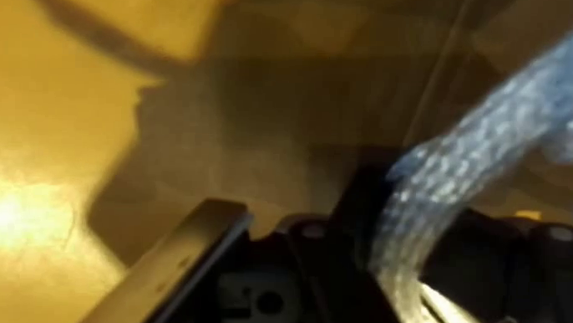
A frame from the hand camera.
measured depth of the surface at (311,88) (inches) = 5.7
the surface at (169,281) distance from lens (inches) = 4.2
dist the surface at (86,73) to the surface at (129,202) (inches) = 1.4
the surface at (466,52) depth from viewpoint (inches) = 5.6
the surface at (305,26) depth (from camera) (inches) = 5.4
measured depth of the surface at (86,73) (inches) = 5.4
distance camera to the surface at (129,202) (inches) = 6.1
